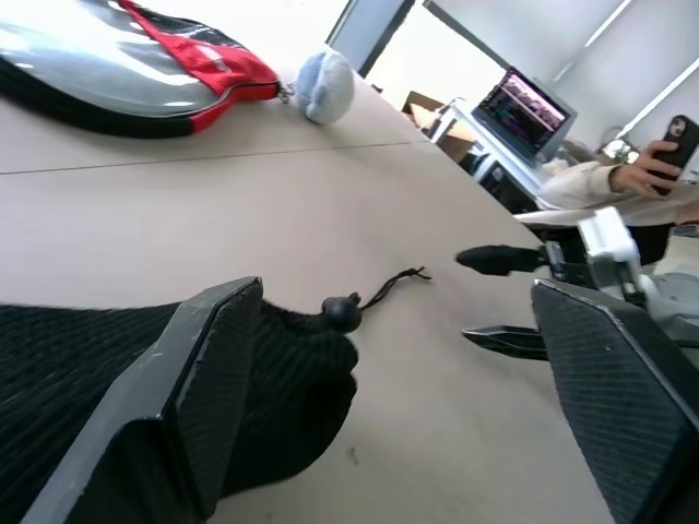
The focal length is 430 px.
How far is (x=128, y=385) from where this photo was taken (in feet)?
0.202

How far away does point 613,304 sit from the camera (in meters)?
0.077

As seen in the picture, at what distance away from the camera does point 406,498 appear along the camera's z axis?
202 mm

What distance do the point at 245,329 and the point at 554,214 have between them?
102.5 centimetres

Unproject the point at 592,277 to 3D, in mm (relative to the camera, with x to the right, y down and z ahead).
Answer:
(155, 10, 274)

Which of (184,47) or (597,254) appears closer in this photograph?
(597,254)

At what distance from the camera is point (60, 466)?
54 millimetres

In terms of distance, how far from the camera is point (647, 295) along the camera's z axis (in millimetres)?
258

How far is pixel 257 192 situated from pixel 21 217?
149mm

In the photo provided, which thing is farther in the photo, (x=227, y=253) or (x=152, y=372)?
(x=227, y=253)

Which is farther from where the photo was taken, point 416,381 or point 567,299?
point 416,381

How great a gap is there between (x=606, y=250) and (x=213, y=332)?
260 mm

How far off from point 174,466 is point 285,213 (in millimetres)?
260

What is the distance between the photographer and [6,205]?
0.619 ft

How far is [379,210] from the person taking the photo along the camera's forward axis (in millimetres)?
405

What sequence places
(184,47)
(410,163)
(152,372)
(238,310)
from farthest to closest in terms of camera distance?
1. (410,163)
2. (184,47)
3. (238,310)
4. (152,372)

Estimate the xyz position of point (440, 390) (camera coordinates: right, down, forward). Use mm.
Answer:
(57, 81, 273)

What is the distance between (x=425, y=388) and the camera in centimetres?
26.6

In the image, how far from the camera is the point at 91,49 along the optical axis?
282 mm

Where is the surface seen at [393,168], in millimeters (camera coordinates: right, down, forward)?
(51, -110, 505)

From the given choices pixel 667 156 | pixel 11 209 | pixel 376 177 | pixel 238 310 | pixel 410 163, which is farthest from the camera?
pixel 667 156

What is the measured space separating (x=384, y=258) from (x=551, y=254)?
0.124 meters

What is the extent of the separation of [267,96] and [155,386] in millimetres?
394
